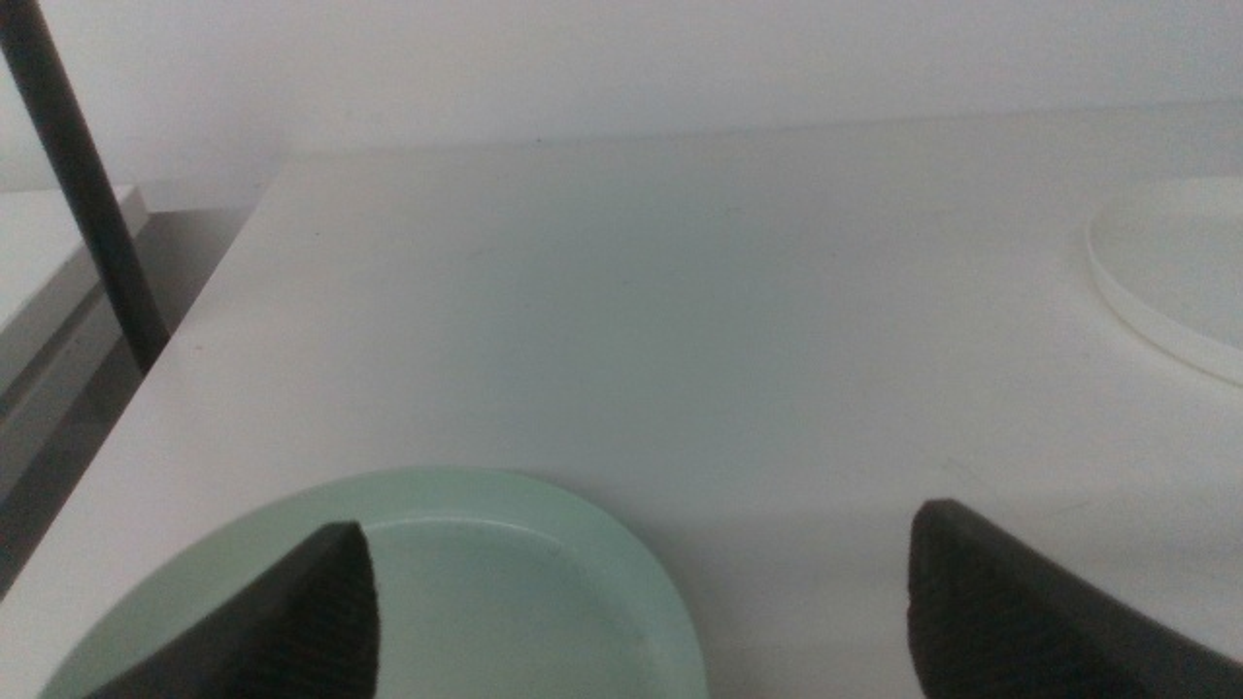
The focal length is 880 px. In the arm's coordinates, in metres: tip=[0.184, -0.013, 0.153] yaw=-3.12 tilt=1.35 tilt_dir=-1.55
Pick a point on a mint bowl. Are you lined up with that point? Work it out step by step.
Mint bowl: at (486, 602)
Going straight down, the gripper lands: below the picture
Error right in the picture: about -0.047 m
Error up in the picture: about 0.110 m
Picture right, in the arm's axes = (cos(yaw), sin(yaw)) = (cos(-3.12), sin(-3.12)) = (-1.000, -0.022)
Picture up, in the arm's axes = (-sin(yaw), cos(yaw)) = (0.022, -1.000)
Move = error right * picture right + error up * picture up = -0.047 * (-1.000, -0.022) + 0.110 * (0.022, -1.000) = (0.049, -0.109) m
Goal = tip + move = (0.184, -0.013) + (0.049, -0.109) = (0.233, -0.122) m
Length of the move = sqrt(0.049^2 + (-0.109)^2) = 0.120 m
Lined up (within 0.02 m)? 0.120 >= 0.02, so no
